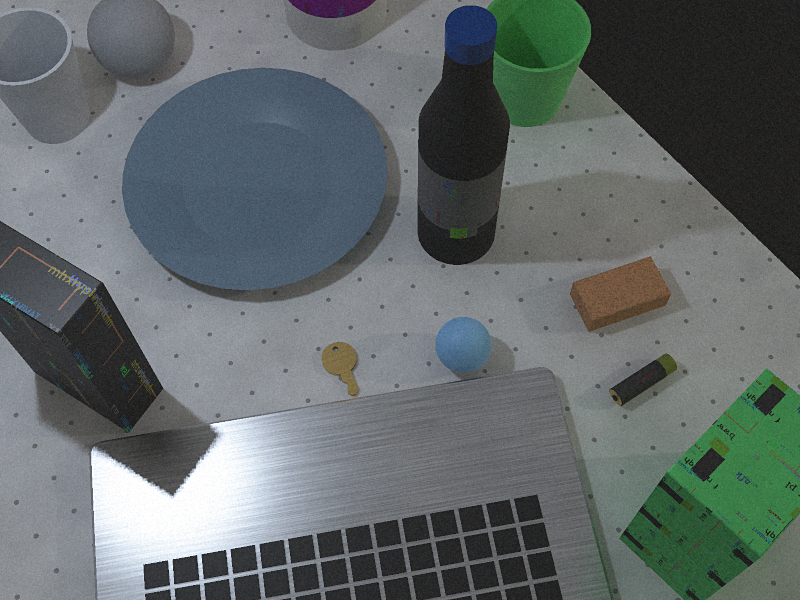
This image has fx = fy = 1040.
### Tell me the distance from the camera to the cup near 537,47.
approximately 33.3 inches

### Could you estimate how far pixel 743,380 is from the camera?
approximately 29.2 inches

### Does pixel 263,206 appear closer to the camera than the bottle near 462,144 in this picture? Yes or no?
no

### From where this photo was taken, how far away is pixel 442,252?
approximately 30.5 inches

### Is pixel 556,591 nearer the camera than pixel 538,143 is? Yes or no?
yes

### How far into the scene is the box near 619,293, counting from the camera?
approximately 29.6 inches

